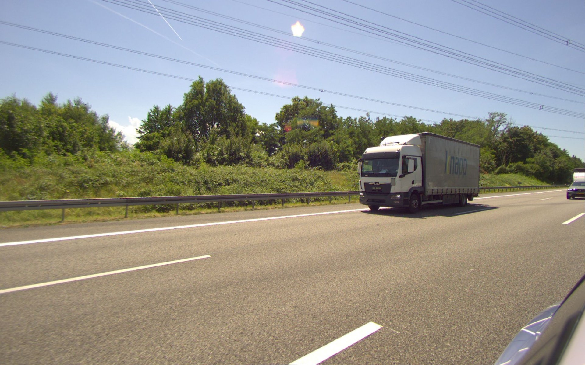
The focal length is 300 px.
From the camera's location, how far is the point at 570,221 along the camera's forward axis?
35.6 feet

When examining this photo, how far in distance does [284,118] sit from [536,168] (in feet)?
221

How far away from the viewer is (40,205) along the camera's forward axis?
32.6 ft

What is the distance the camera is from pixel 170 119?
156 ft

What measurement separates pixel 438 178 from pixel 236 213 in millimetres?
9952

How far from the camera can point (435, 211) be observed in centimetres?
1393

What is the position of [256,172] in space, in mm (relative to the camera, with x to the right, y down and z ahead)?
(-2270, -447, 21348)

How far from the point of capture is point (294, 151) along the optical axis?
30.3 metres

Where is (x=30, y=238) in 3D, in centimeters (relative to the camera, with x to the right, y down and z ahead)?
(-627, 139, 733)

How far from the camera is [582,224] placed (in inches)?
399

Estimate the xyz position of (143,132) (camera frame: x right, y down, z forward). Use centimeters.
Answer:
(-2243, -693, 4686)

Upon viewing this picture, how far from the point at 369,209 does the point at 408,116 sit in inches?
2285

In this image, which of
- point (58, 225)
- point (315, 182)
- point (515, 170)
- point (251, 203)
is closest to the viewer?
point (58, 225)

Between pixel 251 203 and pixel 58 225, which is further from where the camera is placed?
pixel 251 203

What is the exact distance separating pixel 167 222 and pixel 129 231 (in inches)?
58.3

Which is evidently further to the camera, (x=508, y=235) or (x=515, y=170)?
(x=515, y=170)

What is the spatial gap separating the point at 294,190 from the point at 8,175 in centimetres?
1487

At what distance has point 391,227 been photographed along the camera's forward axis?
916 centimetres

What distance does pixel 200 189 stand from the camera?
16.5 meters

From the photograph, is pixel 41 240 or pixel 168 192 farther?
pixel 168 192

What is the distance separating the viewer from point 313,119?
56.5 m

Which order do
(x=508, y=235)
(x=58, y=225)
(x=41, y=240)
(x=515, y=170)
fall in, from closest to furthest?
(x=41, y=240), (x=508, y=235), (x=58, y=225), (x=515, y=170)

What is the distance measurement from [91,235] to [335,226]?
663 cm
